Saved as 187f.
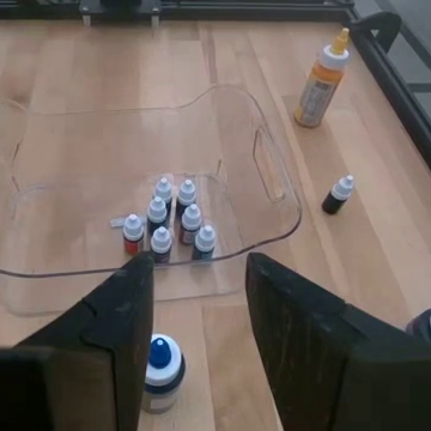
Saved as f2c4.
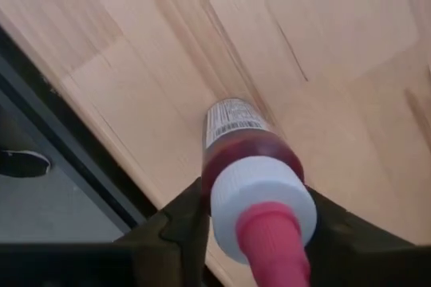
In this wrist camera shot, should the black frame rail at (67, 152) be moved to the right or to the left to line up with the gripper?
Right
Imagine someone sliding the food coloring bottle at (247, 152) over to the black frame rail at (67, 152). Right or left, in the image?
Left
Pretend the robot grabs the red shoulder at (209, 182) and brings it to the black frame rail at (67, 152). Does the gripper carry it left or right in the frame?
Left
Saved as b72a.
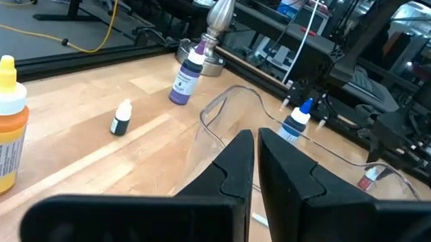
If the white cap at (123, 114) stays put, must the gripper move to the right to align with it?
No
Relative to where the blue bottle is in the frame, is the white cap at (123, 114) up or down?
Down
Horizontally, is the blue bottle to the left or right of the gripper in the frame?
Left
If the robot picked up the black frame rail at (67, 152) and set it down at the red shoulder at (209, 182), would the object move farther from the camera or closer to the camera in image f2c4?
Closer
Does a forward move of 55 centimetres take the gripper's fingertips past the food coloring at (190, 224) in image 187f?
Yes
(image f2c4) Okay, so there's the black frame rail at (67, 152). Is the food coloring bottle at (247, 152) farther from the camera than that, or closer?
Closer
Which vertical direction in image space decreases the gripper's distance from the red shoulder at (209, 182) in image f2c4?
Up
